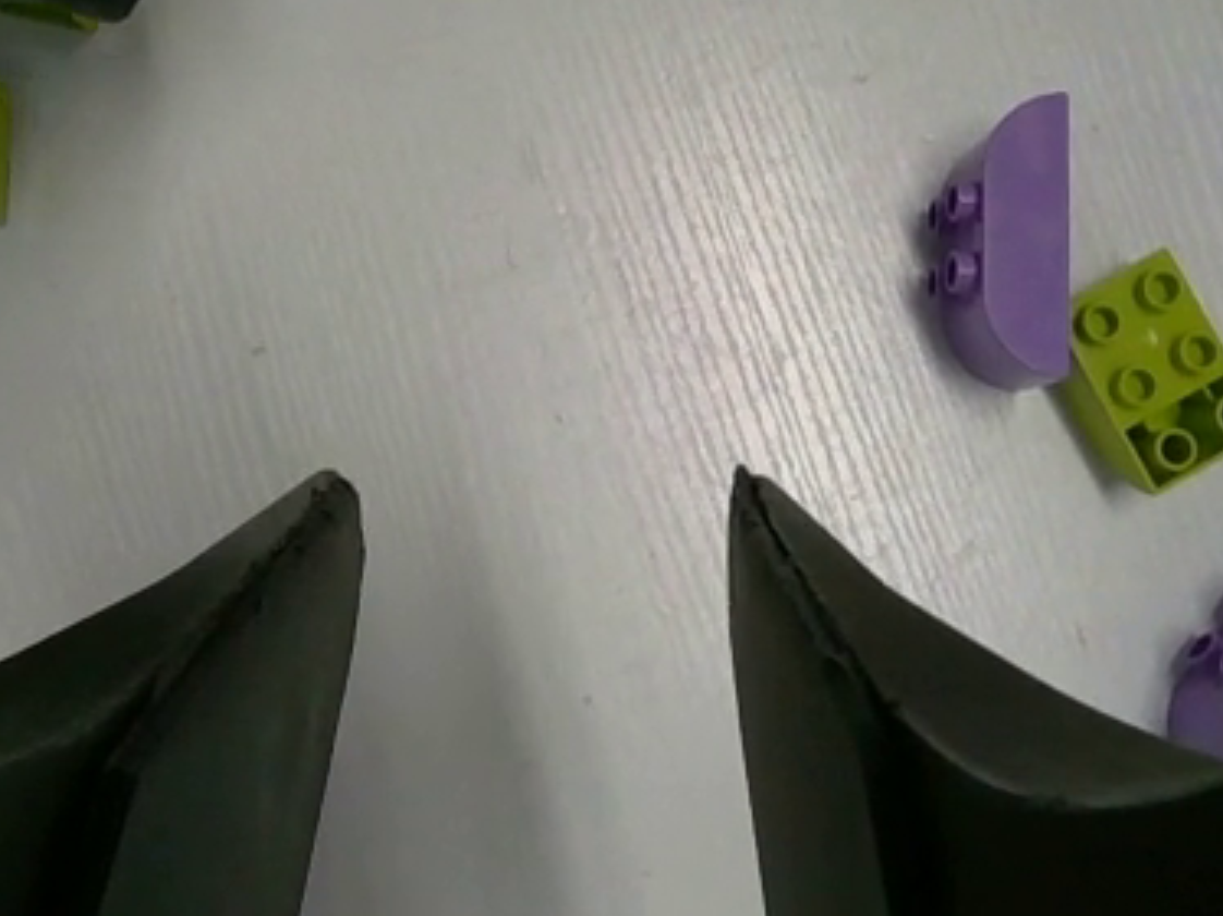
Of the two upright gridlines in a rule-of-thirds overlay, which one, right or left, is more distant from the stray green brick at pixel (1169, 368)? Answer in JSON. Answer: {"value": "left"}
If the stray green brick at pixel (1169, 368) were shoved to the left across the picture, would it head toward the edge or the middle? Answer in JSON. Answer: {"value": "the middle"}
